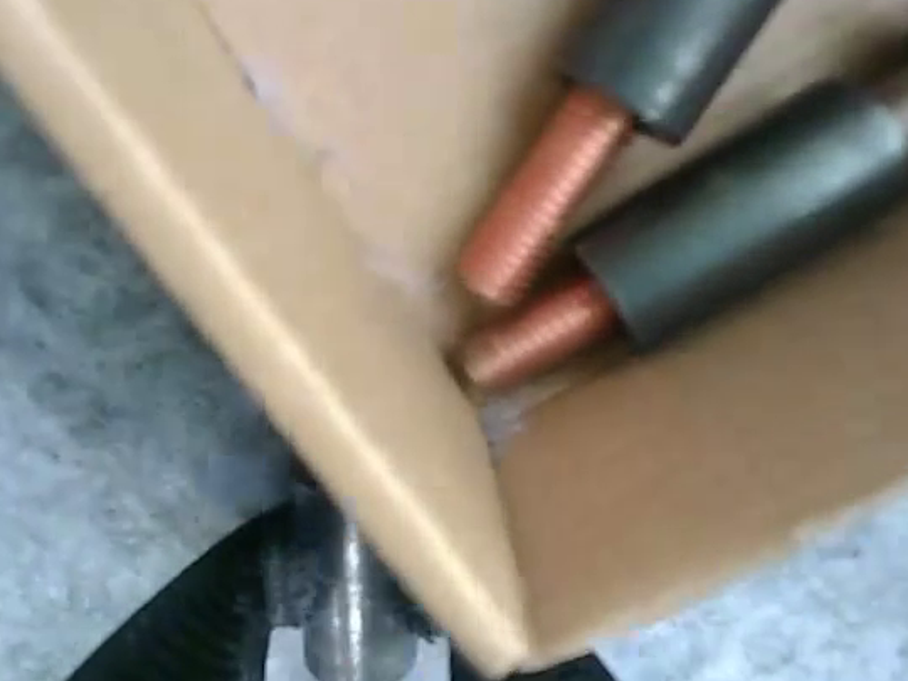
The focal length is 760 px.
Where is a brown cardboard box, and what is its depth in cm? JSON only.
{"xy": [320, 135], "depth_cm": 8.8}
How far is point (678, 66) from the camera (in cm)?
7.4
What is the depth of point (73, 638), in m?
0.121
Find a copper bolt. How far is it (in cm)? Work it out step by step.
Pixel: (513, 241)
Edge pixels: (476, 296), (610, 100)
Size in the image = √((610 − 476)² + (296 − 100)²) = 237 px
Real size ≈ 2.5 cm
Depth = focal length × real size ÷ size in the image = 760 × 2.5 ÷ 237 = 8.0 cm
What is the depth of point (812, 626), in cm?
11.6
